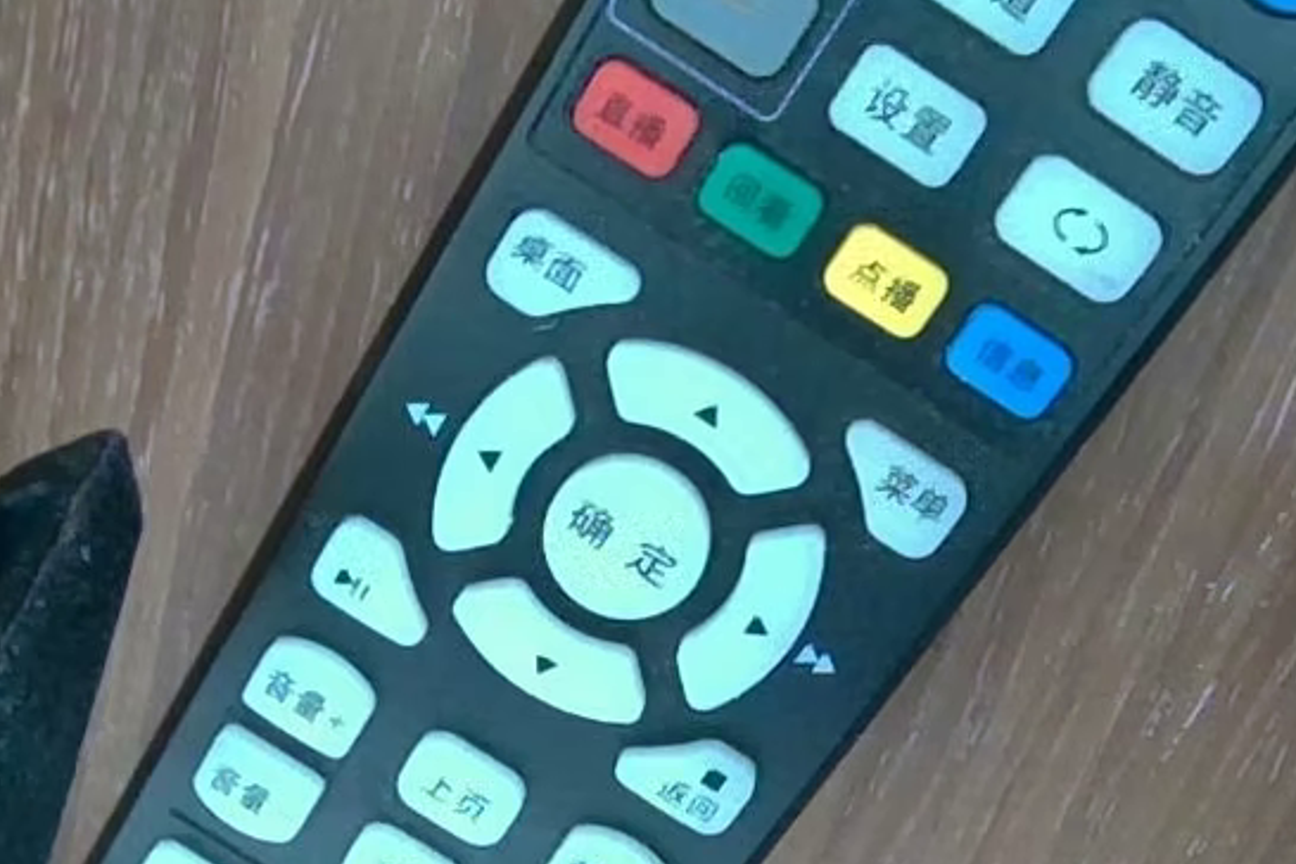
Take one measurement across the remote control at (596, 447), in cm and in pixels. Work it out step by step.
True size ≈ 4.8 cm
Edge pixels: (406, 302), (899, 678)
Size in pixels = √((899 - 406)² + (678 - 302)²) = 620 px
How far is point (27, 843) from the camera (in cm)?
10.3
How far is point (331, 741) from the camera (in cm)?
13.0
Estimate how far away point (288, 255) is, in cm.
13.6
